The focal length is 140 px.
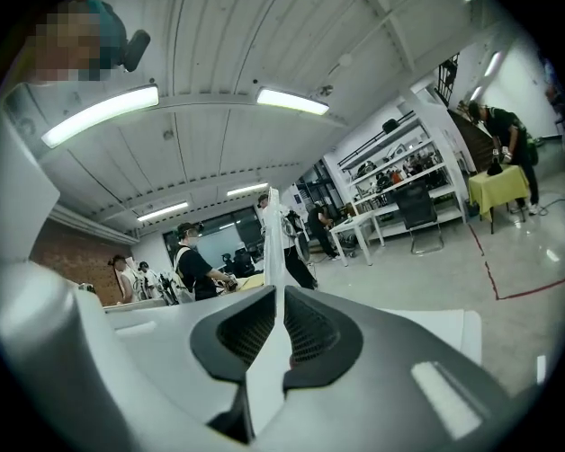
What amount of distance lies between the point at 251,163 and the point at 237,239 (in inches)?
112.83

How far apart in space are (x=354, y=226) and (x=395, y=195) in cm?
76.3

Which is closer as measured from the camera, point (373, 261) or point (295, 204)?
point (373, 261)

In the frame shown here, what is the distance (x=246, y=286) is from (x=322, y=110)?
2590 millimetres

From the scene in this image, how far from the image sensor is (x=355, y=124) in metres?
2.484

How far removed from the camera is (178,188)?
8.149ft

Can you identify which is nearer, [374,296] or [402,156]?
[374,296]

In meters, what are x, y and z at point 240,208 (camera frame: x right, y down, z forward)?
(-1.596, -0.684, 5.029)

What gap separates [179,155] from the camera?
5.816 feet

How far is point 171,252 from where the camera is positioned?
12.394 feet

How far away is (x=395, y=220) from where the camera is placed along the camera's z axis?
2.656 metres

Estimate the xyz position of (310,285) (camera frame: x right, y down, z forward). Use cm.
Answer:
(46.1, 97.1, 210.0)

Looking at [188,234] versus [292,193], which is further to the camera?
[292,193]

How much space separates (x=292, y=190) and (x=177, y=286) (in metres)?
5.351

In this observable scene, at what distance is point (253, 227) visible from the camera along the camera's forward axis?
17.029ft

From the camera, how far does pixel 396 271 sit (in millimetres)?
1459

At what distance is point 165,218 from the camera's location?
3571 mm

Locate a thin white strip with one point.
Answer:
(273, 232)
